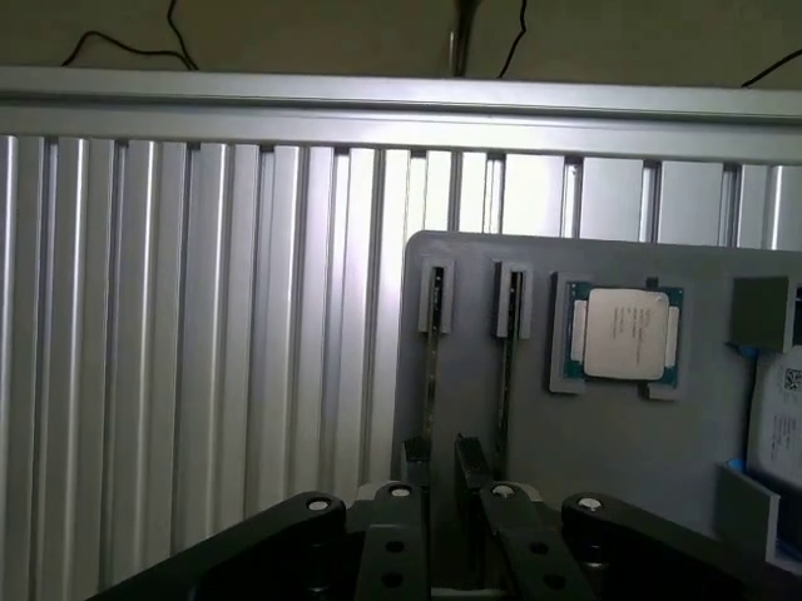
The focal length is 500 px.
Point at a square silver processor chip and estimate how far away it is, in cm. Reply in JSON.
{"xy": [628, 319], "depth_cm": 23.0}
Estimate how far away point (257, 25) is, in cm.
110.5
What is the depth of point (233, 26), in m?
1.109
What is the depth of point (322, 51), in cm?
109.2
